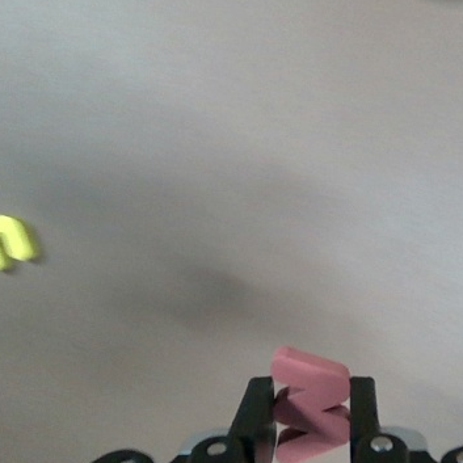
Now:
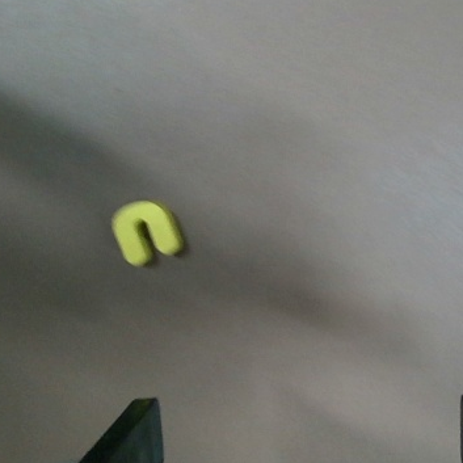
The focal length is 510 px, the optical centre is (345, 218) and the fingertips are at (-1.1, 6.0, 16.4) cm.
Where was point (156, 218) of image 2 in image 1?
[12, 229]
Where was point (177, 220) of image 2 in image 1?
[33, 231]
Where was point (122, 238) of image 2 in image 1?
out of view
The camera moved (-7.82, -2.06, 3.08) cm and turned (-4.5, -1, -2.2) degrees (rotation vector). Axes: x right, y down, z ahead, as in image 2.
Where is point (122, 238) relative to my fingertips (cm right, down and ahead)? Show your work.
Same point in image 1: out of view, so can't triangulate
Depth by eye ≈ 21.5 cm
Right of the camera = (x − centre x) × depth / focal length = (122 − 345) × 21.5 / 510 = -9.4 cm
Down from the camera = (y − centre y) × depth / focal length = (238 − 218) × 21.5 / 510 = 0.8 cm
From the fingertips = (right, down, depth) − fingertips = (-9.4, 0.8, 21.5) − (-1.1, 6.0, 16.4) = (-8.3, -5.2, 5.1) cm
Between the fingers? no
